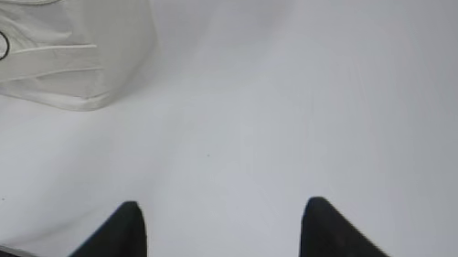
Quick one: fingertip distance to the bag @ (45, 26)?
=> 30.3 cm
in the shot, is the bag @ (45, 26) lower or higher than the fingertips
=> higher
